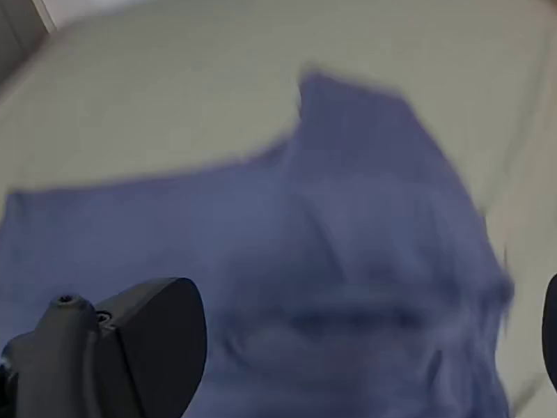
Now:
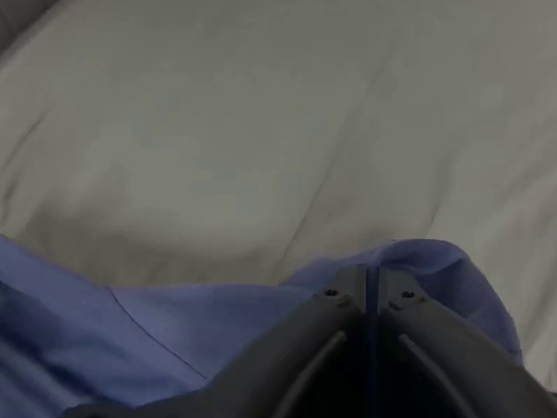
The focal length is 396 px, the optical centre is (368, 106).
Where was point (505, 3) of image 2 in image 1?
[434, 5]
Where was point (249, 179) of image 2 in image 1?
[251, 147]
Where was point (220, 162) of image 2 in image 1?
[224, 140]
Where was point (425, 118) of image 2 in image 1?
[380, 88]
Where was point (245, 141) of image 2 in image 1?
[242, 123]
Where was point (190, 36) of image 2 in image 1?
[178, 60]
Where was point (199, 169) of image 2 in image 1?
[207, 148]
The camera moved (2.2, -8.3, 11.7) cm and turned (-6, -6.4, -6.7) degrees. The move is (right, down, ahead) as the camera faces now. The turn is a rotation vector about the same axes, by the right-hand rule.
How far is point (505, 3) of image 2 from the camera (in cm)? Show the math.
Same point in image 1: (434, 5)
Lens distortion: too large to triangulate
Depth by eye ≈ 53.1 cm
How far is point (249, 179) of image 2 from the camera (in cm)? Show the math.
Same point in image 1: (251, 147)
Lens distortion: small
With the camera's turn undone = (251, 147) rotated by (6, 6.4, 6.7) degrees = (297, 94)
Disparity in y = 94 - 179 = -85 px
Pixels from centre = 94 - 106 = -12 px
Depth = (focal length · move down - pixels from centre · move ahead) / disparity = (396 · (-8.3) - (-12) · 11.7) / (-85) = (-3286.8 - (-140.4)) / (-85) = -3146.4 / (-85) = 37.0 cm
